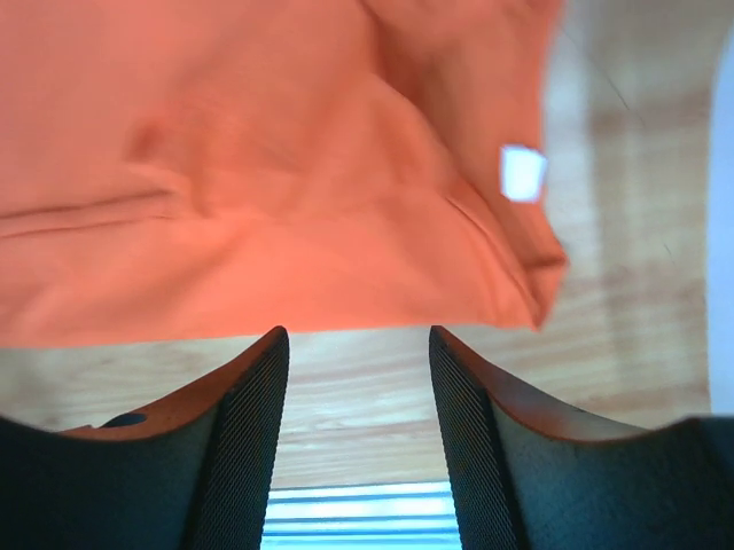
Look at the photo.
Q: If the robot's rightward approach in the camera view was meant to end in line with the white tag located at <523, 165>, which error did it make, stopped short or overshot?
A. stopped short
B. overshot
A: A. stopped short
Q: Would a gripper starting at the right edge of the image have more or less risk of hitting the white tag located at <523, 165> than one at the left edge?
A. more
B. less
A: A. more
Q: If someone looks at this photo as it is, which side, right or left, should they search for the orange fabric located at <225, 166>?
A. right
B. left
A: B. left
